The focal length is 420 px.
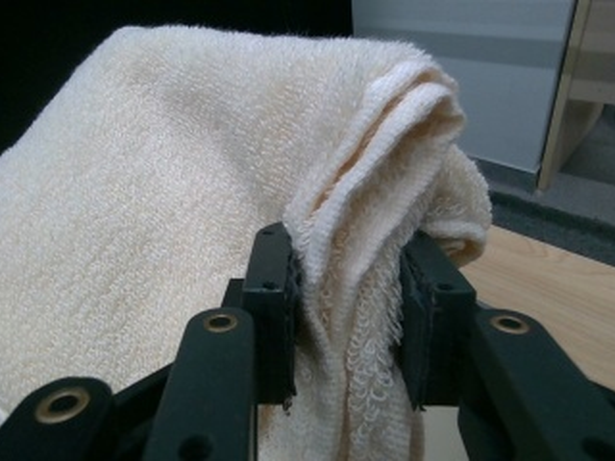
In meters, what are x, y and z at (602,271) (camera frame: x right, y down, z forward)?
(0.267, 0.037, 0.378)

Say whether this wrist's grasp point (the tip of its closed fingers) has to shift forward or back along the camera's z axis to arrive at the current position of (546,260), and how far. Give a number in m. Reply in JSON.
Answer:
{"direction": "forward", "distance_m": 0.287}

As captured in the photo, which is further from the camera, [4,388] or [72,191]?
[72,191]

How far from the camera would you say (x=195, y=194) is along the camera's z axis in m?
0.111

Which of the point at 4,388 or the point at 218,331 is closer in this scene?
the point at 218,331

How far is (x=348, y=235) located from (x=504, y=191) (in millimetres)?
1440

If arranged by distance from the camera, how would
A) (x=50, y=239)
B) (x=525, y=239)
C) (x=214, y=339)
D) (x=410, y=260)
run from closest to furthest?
(x=214, y=339) → (x=410, y=260) → (x=50, y=239) → (x=525, y=239)

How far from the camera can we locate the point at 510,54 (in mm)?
1166

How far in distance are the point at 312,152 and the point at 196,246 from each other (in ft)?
0.129

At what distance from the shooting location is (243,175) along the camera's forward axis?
0.105 m

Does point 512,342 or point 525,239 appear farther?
point 525,239

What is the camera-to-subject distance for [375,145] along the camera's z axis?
0.272 ft

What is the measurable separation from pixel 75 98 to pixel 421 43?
132.8cm

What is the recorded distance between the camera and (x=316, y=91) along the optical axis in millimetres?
92

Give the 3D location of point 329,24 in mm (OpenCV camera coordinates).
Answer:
(63, -590, 1189)

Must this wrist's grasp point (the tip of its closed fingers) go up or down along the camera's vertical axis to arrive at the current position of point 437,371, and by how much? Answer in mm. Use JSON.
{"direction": "down", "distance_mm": 18}

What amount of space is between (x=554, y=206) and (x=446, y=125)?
4.602 ft

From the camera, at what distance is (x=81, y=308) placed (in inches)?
4.10

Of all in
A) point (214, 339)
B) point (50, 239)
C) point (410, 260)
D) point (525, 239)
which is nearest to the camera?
point (214, 339)

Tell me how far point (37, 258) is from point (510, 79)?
135.2cm

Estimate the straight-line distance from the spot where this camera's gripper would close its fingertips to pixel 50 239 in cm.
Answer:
7.8

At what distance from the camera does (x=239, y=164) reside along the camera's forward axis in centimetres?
10.5

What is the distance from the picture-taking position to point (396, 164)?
8.7cm

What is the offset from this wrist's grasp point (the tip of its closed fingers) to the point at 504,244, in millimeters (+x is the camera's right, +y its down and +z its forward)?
(191, 6, 310)

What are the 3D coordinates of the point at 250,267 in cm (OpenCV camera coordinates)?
(-1.1, 0.7, 8.0)

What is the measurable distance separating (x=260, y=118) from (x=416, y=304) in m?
0.055

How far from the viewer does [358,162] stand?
8.5 cm
